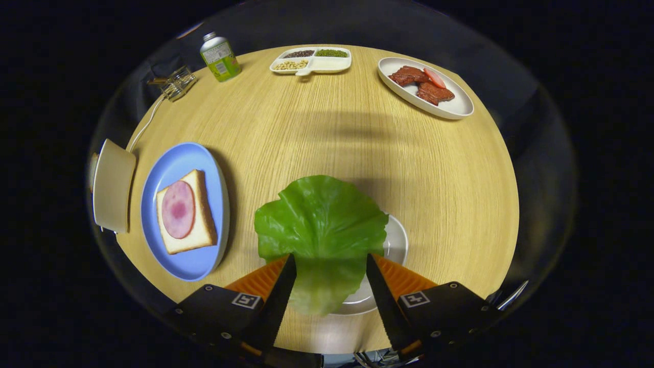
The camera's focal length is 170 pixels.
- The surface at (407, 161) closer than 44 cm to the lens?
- yes
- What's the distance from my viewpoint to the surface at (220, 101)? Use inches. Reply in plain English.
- Measured from the camera, the surface at (220, 101) is 9 in away.
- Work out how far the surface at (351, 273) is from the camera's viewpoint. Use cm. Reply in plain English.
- The camera sees the surface at (351, 273) at a depth of 13 cm.
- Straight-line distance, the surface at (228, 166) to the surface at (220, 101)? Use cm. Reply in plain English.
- From the surface at (228, 166) to the surface at (220, 101) it is 18 cm.
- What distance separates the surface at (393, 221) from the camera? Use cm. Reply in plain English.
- The surface at (393, 221) lies at roughly 16 cm from the camera.
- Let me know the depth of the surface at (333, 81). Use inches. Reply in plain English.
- The depth of the surface at (333, 81) is 9 in.
